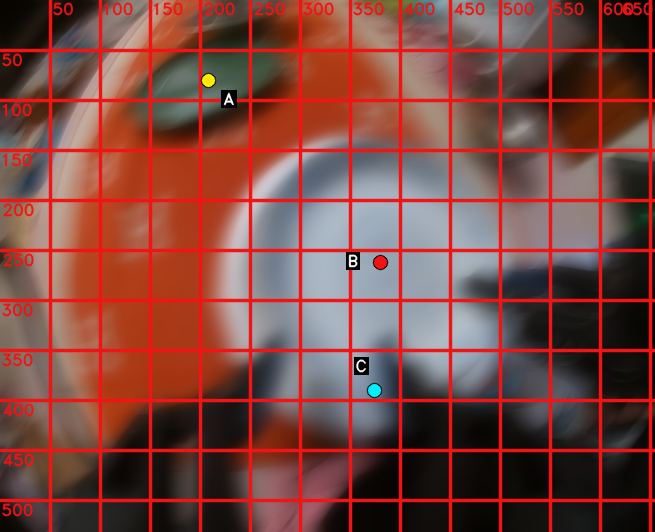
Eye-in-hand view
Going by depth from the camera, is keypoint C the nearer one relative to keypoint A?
yes
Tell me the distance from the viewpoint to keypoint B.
6.9 inches
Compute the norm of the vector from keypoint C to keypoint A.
13.2 inches
